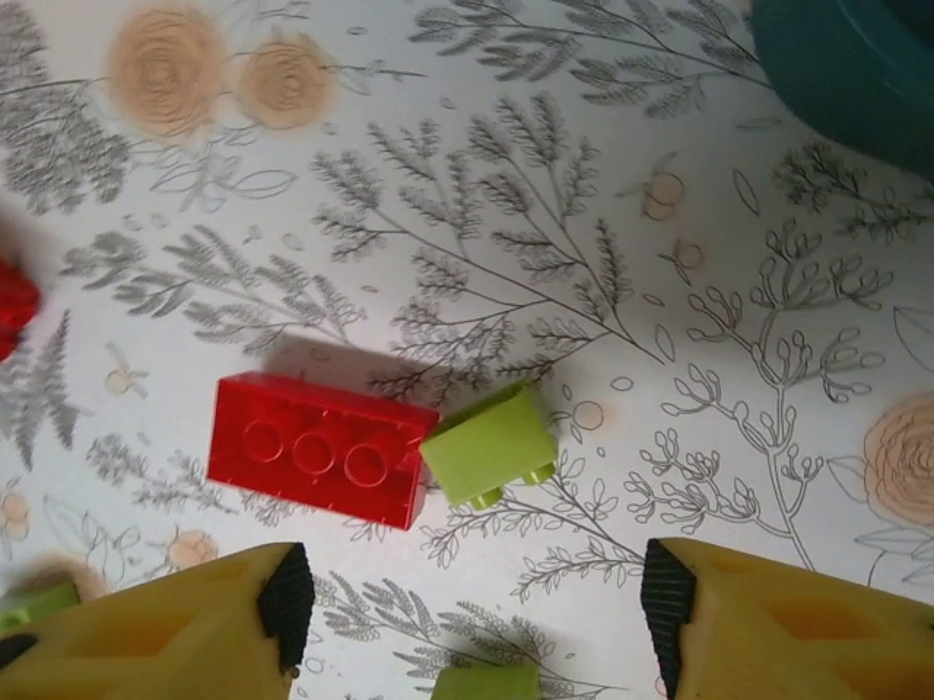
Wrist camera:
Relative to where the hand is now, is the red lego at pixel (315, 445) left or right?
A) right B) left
B
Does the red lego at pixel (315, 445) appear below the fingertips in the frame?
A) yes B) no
B
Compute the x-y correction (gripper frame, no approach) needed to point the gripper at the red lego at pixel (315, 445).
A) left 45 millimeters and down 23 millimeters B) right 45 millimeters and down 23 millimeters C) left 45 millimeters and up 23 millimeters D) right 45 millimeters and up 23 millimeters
A
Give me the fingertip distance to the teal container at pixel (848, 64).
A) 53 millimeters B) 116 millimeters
B
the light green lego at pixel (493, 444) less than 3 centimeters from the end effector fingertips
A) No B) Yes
A
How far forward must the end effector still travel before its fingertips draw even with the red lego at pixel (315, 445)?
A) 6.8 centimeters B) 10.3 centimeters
A
